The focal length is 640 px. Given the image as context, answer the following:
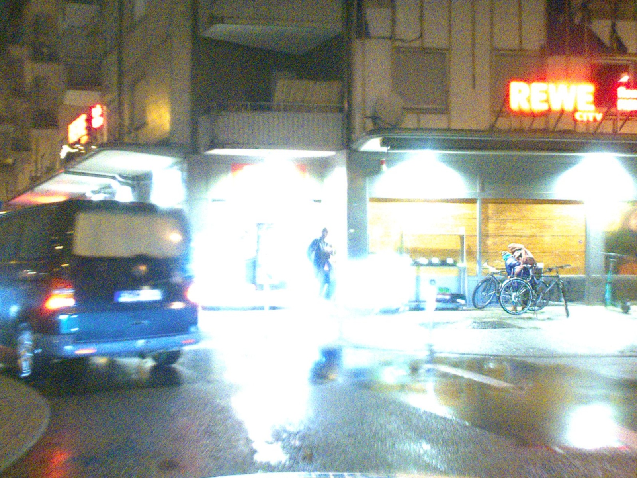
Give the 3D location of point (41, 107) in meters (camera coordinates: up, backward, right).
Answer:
(6.25, -31.93, -13.81)

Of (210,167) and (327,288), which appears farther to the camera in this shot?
(210,167)

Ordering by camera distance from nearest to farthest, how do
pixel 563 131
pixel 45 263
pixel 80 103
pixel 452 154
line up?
1. pixel 45 263
2. pixel 563 131
3. pixel 452 154
4. pixel 80 103

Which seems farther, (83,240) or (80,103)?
(80,103)

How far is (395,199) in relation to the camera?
14836 mm

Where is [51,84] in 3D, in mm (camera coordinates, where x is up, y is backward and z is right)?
(6889, -29951, -12509)

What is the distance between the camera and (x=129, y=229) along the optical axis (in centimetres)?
702

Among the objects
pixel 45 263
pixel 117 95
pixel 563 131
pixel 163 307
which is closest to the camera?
pixel 45 263

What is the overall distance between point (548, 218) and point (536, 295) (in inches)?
105

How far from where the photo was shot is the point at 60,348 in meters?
6.40

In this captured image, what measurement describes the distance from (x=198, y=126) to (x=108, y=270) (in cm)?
921

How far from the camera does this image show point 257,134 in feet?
48.3

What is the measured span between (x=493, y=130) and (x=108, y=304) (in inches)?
357

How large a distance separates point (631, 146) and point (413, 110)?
15.5 feet

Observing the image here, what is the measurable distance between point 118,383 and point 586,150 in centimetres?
1089

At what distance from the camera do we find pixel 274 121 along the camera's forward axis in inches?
583

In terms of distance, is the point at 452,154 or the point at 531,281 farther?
the point at 452,154

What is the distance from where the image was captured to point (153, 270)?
6.97 meters

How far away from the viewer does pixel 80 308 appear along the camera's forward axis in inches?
256

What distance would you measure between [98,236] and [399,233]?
29.7 ft

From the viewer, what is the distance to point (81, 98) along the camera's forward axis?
71.9ft

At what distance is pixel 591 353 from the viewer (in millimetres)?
9126

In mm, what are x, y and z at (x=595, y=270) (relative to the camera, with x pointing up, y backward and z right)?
(-713, -15449, 6639)
